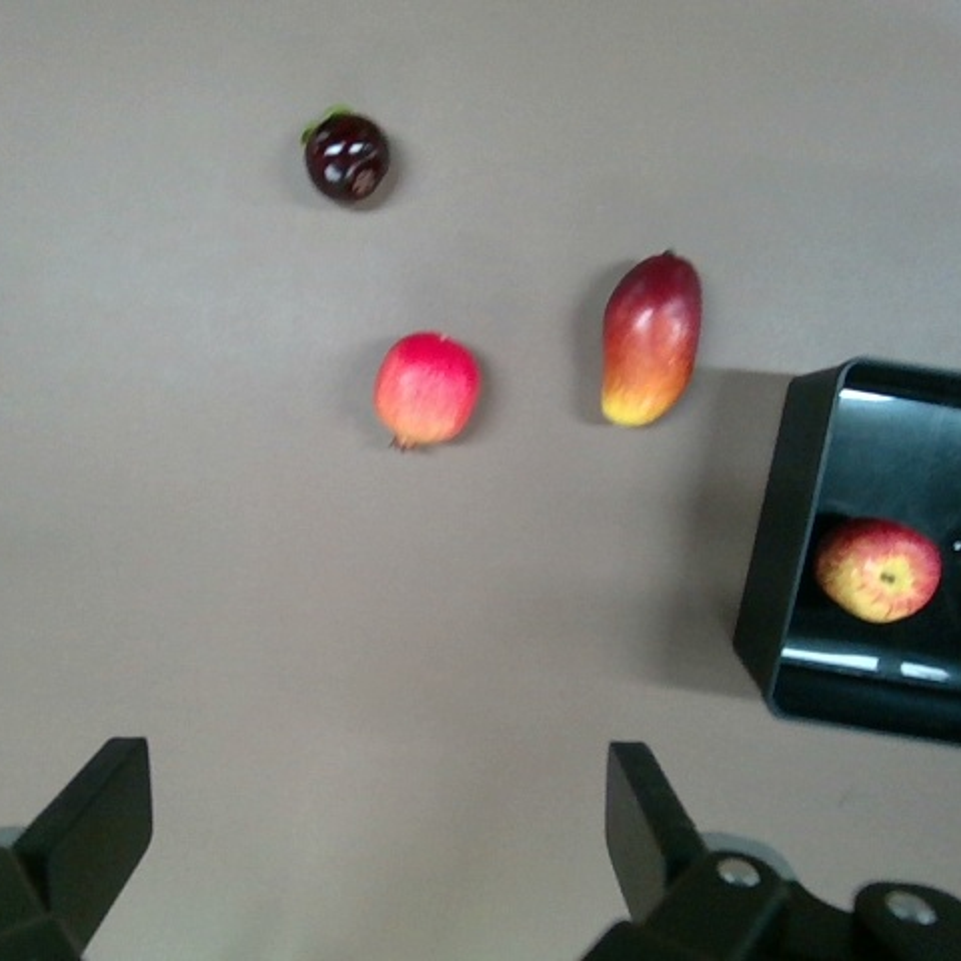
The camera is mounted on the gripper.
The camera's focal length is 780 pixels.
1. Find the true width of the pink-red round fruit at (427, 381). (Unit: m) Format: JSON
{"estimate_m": 0.071}
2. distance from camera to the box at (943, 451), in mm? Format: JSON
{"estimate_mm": 581}
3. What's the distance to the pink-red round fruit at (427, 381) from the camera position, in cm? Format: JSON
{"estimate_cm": 52.6}
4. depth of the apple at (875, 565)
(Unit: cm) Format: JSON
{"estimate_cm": 53.2}
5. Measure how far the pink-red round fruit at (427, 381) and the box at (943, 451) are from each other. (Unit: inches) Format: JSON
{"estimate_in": 15.6}
